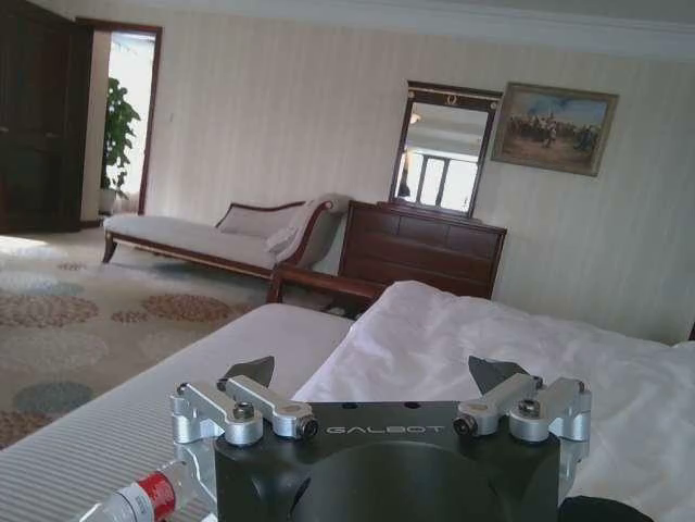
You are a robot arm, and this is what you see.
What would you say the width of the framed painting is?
around 0.78 m
